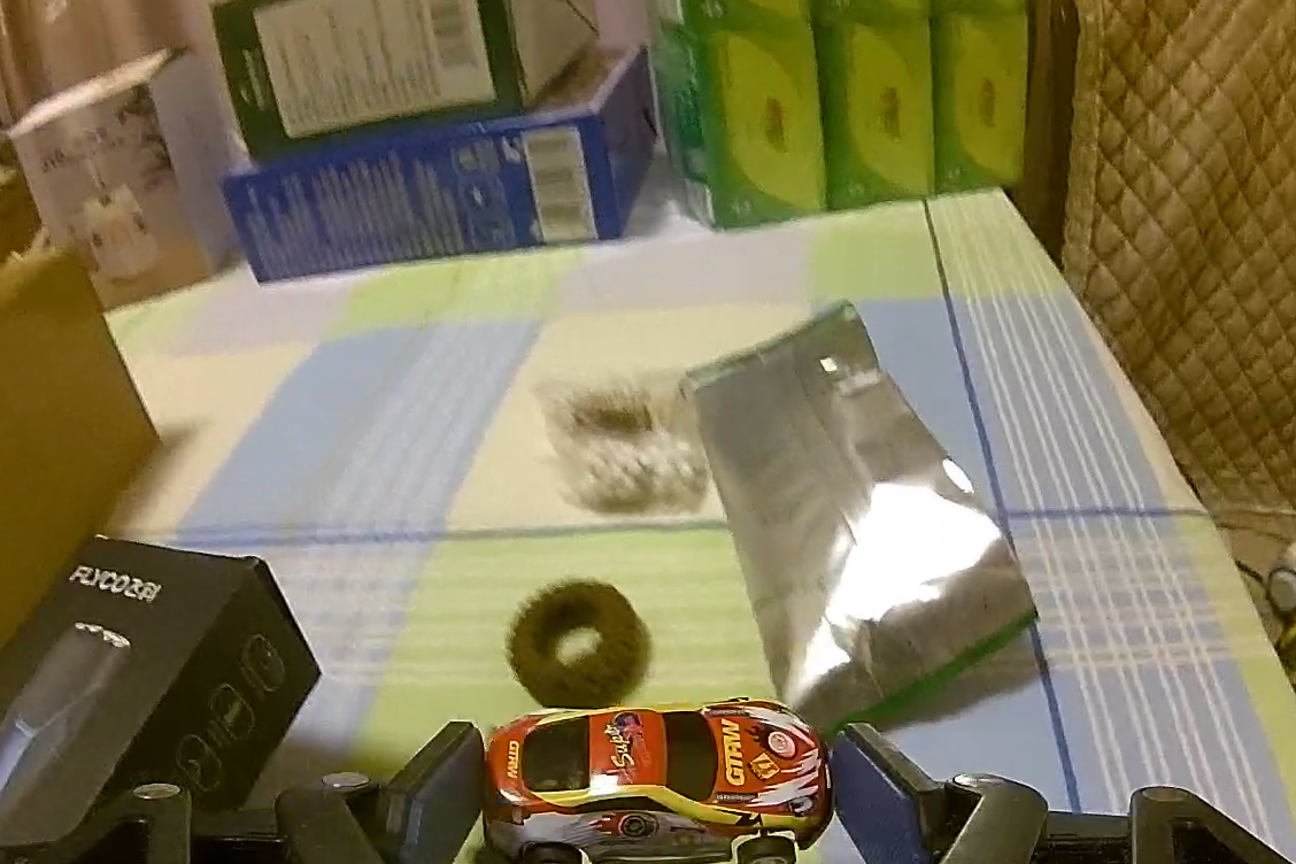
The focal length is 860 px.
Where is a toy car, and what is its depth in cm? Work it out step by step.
Pixel: (729, 780)
Edges: (655, 710), (659, 863)
Span in pixels = sqrt((659 - 655)^2 + (863 - 710)^2) = 153 px
Actual span ≈ 2.5 cm
Depth = focal length * actual span / span in pixels = 860 * 2.5 / 153 = 14.1 cm
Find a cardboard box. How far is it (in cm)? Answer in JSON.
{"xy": [461, 28], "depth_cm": 44.1}
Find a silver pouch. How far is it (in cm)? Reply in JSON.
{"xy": [881, 577], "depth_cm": 24.9}
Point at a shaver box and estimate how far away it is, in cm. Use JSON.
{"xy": [160, 665], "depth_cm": 17.5}
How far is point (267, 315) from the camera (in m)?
0.53
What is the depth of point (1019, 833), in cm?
8.1
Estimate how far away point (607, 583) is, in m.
0.31
